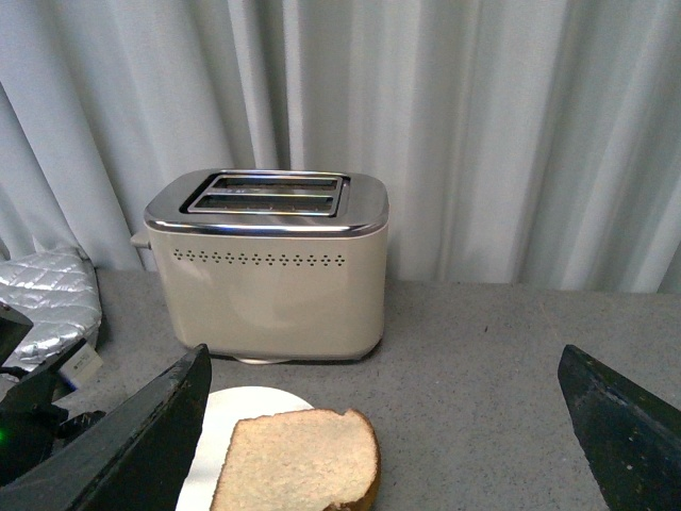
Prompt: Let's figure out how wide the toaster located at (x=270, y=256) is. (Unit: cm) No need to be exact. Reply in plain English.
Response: The estimated width of the toaster located at (x=270, y=256) is 23 cm.

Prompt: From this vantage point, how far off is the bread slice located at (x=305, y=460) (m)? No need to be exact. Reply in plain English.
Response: The distance from the camera to the bread slice located at (x=305, y=460) is 0.36 m.

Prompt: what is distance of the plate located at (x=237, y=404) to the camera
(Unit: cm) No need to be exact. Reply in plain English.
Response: Measured from the camera, the plate located at (x=237, y=404) is 43 cm away.

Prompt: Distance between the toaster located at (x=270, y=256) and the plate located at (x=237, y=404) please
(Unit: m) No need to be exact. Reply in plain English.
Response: The toaster located at (x=270, y=256) and the plate located at (x=237, y=404) sit about 0.16 m from each other.

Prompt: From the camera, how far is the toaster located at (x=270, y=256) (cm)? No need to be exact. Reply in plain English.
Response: In this image, the depth of the toaster located at (x=270, y=256) is roughly 41 cm.

